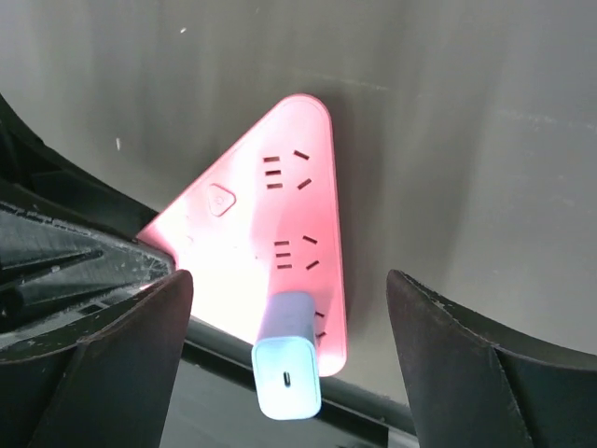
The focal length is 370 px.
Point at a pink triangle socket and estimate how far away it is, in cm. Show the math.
Location: (254, 228)
Edge pixels: (214, 163), (343, 302)
Apparent span = sqrt((343 - 214)**2 + (302 - 163)**2) = 190 px
True span ~ 9.3 cm
Depth = focal length * true span / apparent span = 370 * 9.3 / 190 = 18.1 cm
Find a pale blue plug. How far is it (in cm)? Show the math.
Location: (283, 354)
Edge pixels: (280, 293), (289, 419)
Apparent span = sqrt((289 - 280)**2 + (419 - 293)**2) = 126 px
True span ~ 5.6 cm
Depth = focal length * true span / apparent span = 370 * 5.6 / 126 = 16.4 cm
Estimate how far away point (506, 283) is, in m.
0.187
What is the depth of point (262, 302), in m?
0.191
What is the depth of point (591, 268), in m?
0.171
